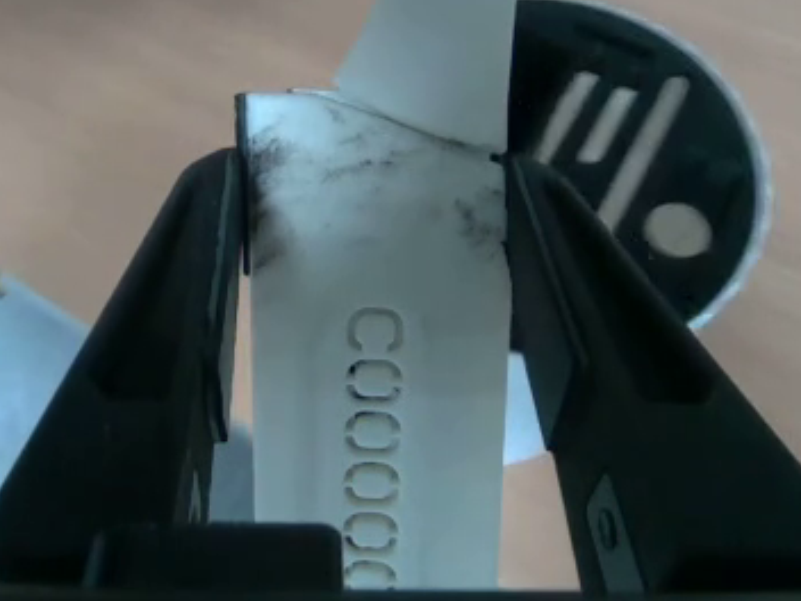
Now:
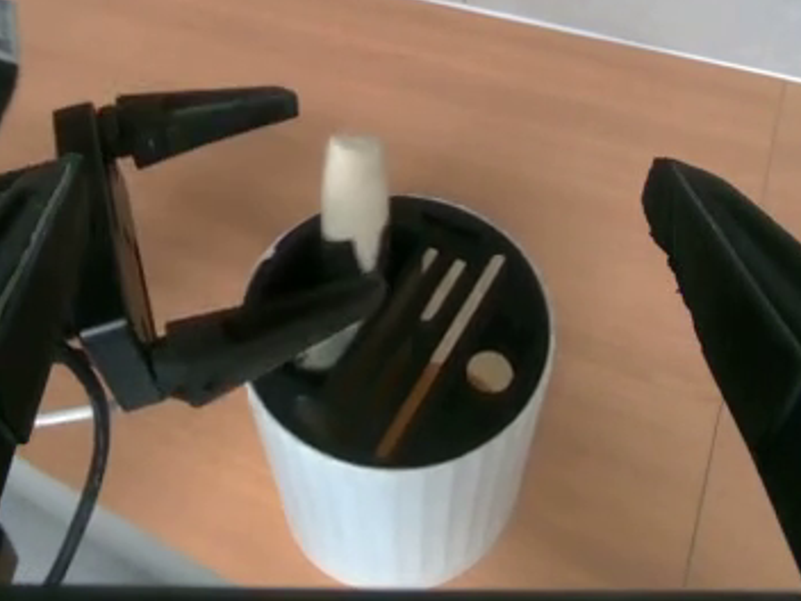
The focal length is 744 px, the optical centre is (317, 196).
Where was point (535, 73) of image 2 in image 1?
out of view
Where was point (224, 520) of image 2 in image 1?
hidden
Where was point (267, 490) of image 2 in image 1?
hidden
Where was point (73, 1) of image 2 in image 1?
out of view
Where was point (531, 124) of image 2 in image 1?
out of view
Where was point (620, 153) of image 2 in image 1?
out of view
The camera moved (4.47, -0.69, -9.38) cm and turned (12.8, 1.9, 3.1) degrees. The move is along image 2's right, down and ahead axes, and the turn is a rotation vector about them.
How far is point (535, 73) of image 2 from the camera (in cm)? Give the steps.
Same point in image 1: out of view, so can't triangulate
Estimated depth ~ 76.5 cm
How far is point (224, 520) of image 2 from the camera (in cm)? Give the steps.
Same point in image 1: hidden, so can't triangulate
Estimated depth ~ 49.5 cm
